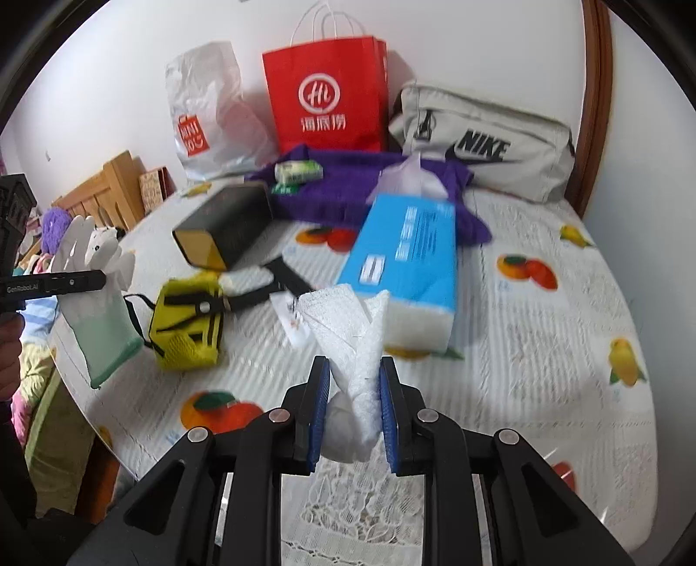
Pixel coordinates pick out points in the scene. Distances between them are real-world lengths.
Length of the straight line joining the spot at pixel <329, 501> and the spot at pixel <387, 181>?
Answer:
386 mm
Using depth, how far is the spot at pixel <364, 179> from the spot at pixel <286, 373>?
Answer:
357 mm
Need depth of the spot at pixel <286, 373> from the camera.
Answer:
203 mm
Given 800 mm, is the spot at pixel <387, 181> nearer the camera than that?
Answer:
yes
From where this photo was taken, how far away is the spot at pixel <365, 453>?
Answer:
99 mm
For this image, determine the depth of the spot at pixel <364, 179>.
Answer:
432 mm
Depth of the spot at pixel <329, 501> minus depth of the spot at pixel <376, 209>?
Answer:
-125 mm
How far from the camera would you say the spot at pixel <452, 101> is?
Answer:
355 mm
